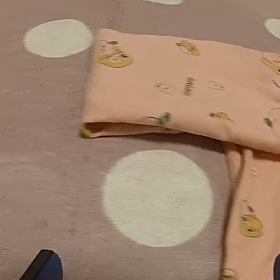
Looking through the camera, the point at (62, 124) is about 0.213 metres away.
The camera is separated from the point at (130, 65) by 0.263 metres.
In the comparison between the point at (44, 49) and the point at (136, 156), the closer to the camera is the point at (136, 156).
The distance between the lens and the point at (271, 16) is 0.447 metres.
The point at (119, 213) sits 0.174 metres from the camera.
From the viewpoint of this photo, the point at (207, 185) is 0.199 metres away.
